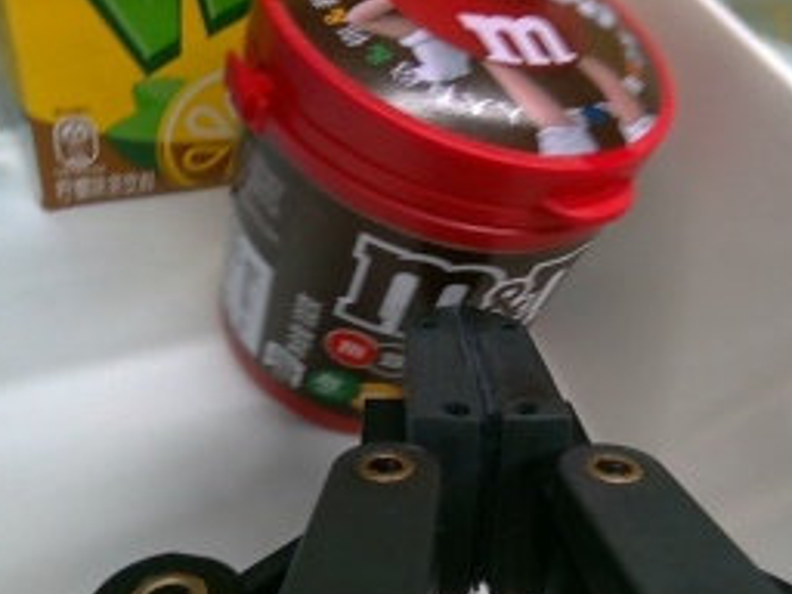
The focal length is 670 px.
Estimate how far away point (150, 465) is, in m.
0.123
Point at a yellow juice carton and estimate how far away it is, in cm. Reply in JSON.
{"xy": [116, 54], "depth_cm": 12.5}
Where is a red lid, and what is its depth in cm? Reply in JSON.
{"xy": [484, 143], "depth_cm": 8.6}
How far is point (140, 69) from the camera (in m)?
0.130
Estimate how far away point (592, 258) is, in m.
0.142
